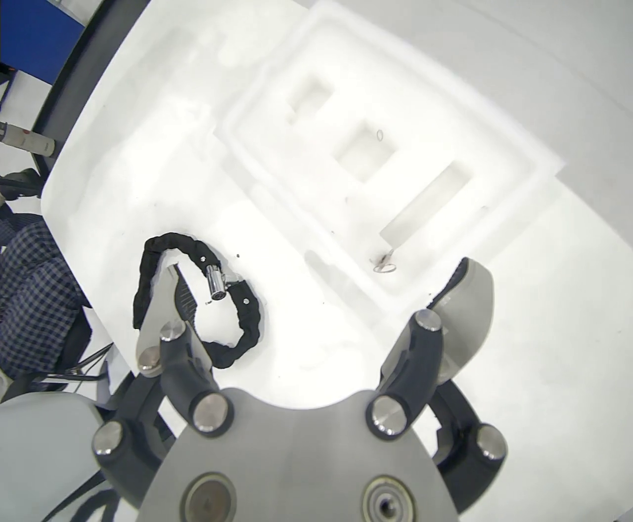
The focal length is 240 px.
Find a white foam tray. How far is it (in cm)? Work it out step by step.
Pixel: (370, 140)
Edges: (311, 232), (450, 72)
Apparent span = √((450 − 311)² + (232 − 72)²) = 212 px
Real span ≈ 20.8 cm
Depth = focal length × real span / apparent span = 240 × 20.8 / 212 = 23.5 cm
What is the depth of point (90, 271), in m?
0.42
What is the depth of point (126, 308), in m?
0.39
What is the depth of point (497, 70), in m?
0.22
